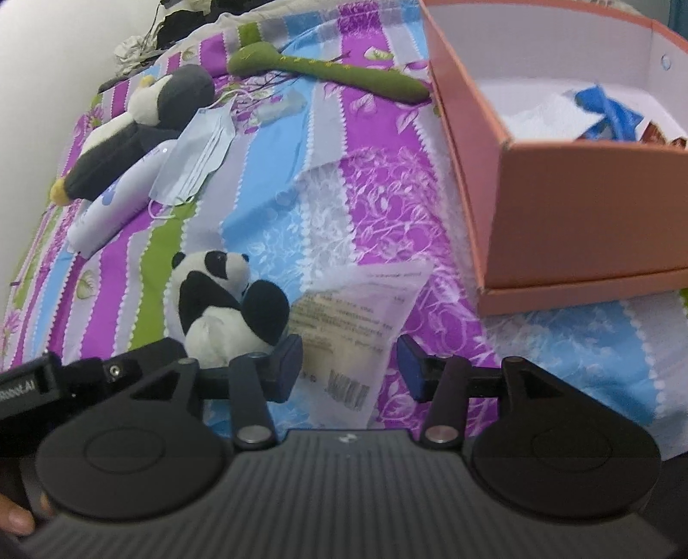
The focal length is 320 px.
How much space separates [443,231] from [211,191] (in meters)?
0.255

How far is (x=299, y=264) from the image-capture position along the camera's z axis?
0.782ft

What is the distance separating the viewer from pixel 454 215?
0.717 ft

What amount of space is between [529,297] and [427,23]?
9.13 inches

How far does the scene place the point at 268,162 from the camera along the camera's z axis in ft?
1.053

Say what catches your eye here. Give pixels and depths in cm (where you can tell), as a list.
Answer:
- orange box (576,224): 10.4 cm
- face mask (196,159): 37.5 cm
- penguin plush (142,129): 37.7 cm
- green plush snake (344,71): 35.9 cm
- white tube (112,202): 32.9 cm
- clear plastic packet (357,331)

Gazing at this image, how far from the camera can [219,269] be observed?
0.167 meters

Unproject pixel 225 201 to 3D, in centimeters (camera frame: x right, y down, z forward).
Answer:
(-12.8, -6.6, 30.6)

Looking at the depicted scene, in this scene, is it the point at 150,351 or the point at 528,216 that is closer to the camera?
the point at 528,216

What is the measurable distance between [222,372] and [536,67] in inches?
17.12

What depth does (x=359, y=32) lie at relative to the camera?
0.463 meters

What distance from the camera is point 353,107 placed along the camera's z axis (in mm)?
341

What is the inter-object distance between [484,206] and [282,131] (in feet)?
0.962

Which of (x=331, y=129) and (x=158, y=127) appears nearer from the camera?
(x=331, y=129)

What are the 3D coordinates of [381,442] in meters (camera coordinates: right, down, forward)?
(0.006, 0.034, 0.055)

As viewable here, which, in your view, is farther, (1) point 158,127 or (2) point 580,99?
(1) point 158,127

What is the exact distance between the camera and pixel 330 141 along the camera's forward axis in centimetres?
31.9

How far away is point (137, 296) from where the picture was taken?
0.267 metres
